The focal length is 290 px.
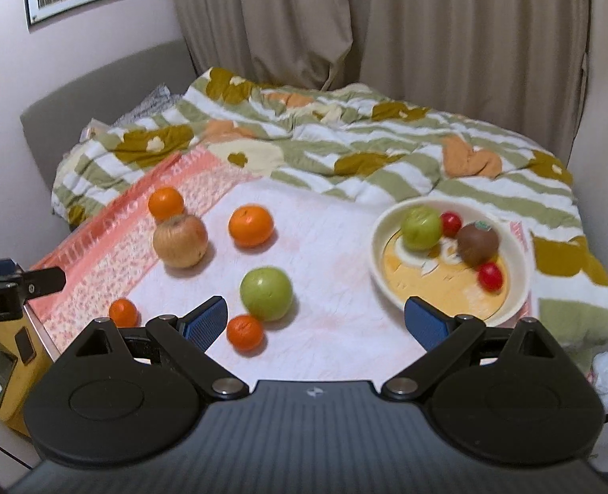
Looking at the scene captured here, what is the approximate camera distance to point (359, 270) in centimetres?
34.5

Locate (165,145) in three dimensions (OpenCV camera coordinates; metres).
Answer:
(-0.545, -0.386, 1.023)

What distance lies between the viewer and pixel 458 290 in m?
0.301

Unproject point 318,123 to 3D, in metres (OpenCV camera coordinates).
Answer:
(0.048, -0.422, 0.958)

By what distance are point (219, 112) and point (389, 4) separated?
2.962 ft

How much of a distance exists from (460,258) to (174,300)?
0.353 m

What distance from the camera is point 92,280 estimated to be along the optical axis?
0.364 m

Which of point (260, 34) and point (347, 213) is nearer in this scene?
point (347, 213)

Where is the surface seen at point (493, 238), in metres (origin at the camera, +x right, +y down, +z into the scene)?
(0.223, -0.007, 0.300)

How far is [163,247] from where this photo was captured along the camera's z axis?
1.090 feet

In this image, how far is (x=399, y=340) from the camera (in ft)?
0.905

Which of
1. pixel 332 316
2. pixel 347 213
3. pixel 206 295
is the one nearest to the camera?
pixel 332 316

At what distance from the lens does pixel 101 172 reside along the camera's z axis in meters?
0.898

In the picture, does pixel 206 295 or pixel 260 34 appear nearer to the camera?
pixel 206 295

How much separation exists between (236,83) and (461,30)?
1020 millimetres

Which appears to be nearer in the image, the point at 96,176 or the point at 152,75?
the point at 96,176

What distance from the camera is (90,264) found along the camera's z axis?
38.7 centimetres

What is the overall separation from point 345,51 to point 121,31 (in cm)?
118.7

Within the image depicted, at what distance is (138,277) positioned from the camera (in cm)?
36.4

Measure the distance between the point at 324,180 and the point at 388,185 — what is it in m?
0.190

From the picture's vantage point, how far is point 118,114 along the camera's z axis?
1157 mm

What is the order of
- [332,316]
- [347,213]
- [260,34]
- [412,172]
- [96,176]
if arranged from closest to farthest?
[332,316] → [347,213] → [412,172] → [96,176] → [260,34]

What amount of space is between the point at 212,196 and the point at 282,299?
0.272 m
